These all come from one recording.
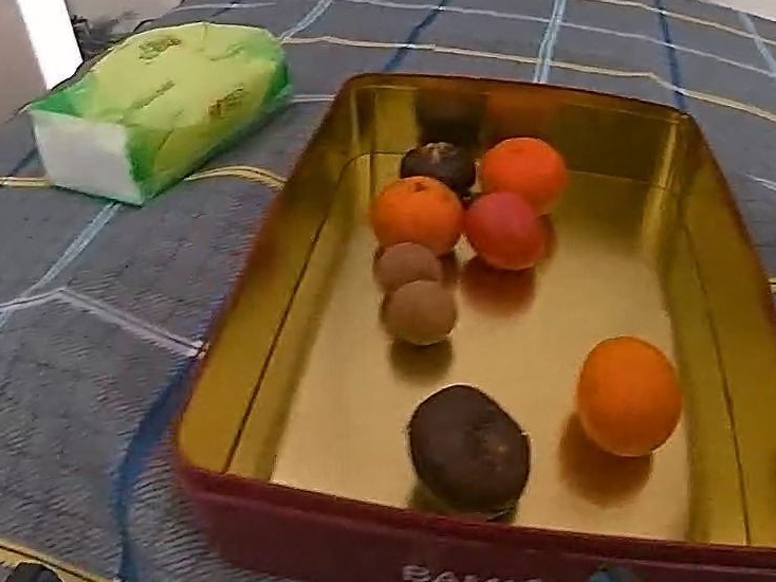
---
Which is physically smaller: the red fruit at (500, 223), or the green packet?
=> the red fruit
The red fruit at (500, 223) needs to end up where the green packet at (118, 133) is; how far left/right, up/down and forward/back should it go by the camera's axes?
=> left by 17.3 centimetres, up by 6.0 centimetres, forward by 4.5 centimetres
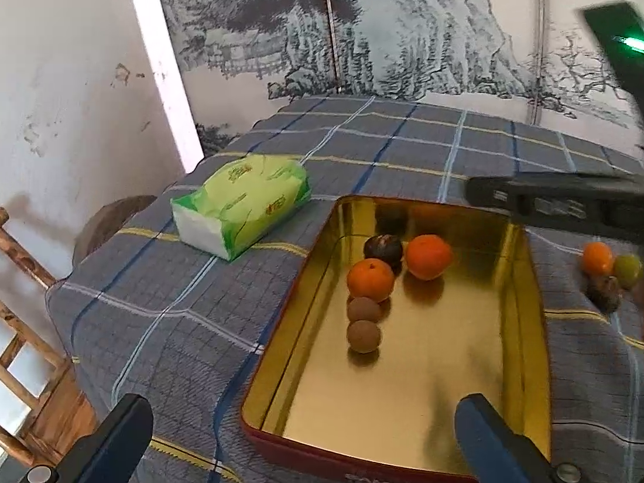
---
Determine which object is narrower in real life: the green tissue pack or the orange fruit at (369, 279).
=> the orange fruit
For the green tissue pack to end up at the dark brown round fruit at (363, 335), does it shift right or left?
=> right
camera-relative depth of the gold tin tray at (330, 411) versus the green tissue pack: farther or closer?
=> closer
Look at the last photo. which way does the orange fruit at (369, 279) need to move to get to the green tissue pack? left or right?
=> left
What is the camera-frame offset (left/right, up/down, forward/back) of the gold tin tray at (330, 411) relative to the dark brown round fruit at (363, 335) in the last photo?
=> left by 2.4 centimetres, down by 5.1 centimetres, back by 1.7 centimetres
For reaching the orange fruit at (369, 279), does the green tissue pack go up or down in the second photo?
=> down
